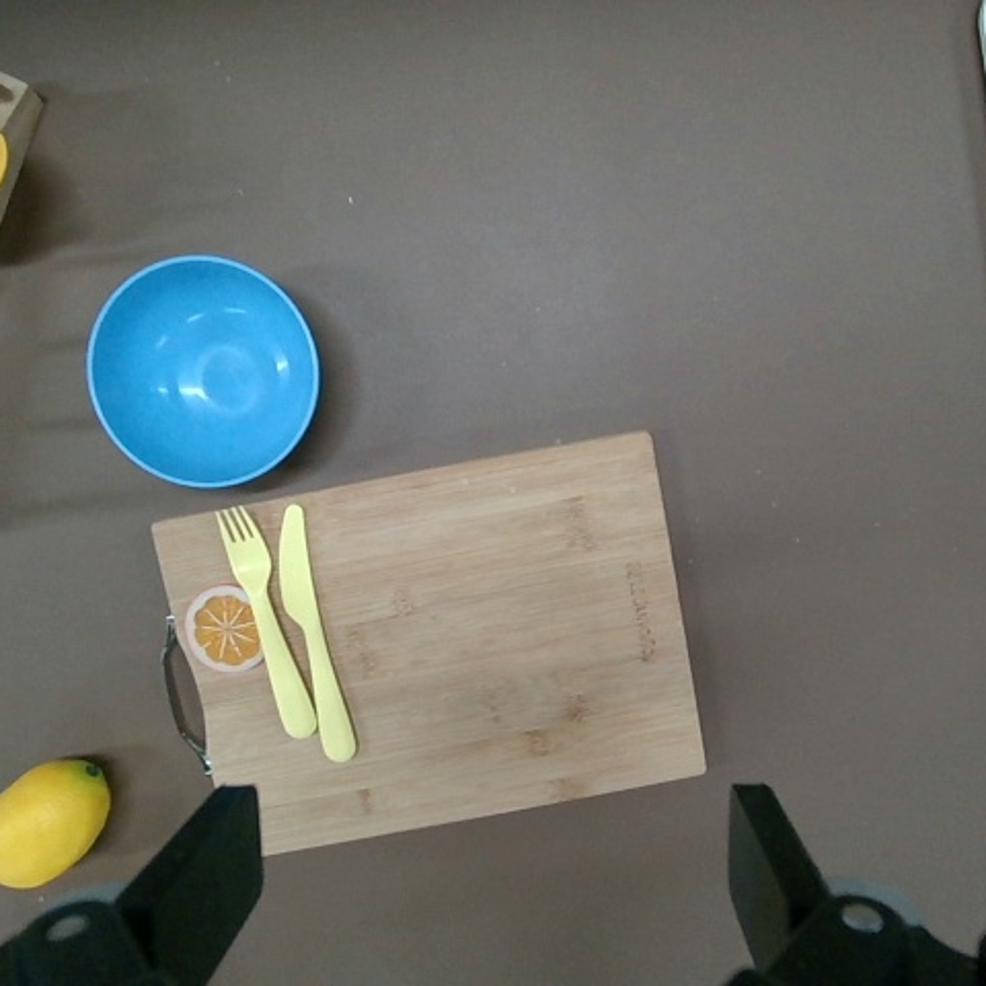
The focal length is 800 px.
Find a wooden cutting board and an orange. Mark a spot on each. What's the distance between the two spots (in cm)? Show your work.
Wooden cutting board: pixel (502, 611), depth ≈ 52.5 cm
Orange: pixel (222, 637), depth ≈ 51.8 cm
Gap in the image plane ≈ 18.3 cm
Depth gap = 52.5 - 51.8 = 0.7 cm
Total distance = √(gap in the image plane² + depth gap²) = √(18.3² + 0.7²) = 18.3 cm
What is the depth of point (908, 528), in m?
0.541
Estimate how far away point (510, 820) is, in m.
0.552
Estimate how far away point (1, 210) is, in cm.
49.1
